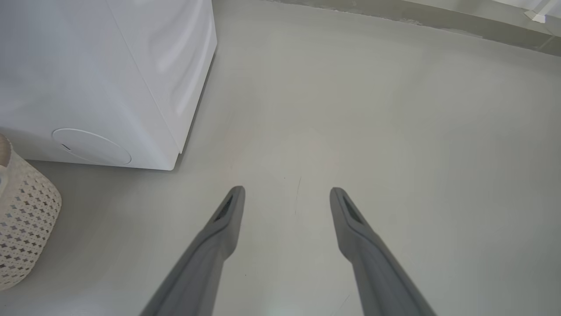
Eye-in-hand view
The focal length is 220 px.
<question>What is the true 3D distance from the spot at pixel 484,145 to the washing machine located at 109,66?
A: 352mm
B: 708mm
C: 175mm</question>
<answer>B</answer>
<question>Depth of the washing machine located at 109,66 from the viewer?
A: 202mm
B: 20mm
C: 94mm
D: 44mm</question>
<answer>A</answer>
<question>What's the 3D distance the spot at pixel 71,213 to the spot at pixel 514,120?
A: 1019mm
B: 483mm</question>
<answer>A</answer>
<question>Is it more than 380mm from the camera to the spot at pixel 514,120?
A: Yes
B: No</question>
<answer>A</answer>
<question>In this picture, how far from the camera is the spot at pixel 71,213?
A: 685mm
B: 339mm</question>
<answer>B</answer>
